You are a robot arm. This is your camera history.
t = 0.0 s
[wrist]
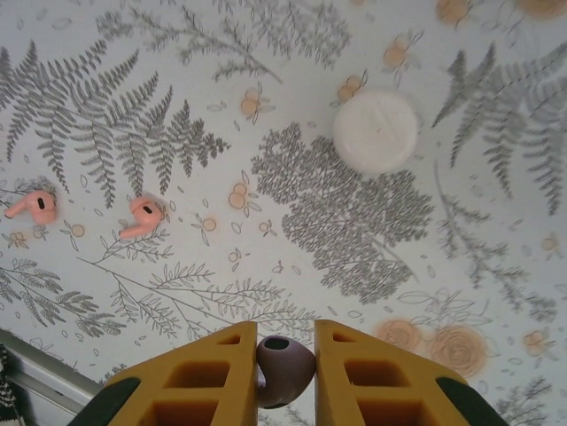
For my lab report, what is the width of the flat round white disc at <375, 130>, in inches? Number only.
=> 1.9
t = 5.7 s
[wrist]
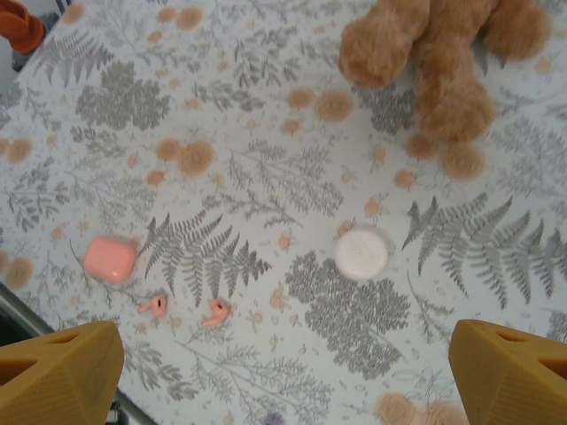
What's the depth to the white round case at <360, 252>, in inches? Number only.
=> 12.7
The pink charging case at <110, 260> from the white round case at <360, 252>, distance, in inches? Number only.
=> 10.7
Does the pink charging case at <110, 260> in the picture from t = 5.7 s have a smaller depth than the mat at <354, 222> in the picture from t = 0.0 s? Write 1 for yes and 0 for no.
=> 0
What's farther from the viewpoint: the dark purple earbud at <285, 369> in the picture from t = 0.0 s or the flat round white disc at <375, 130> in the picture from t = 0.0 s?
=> flat round white disc
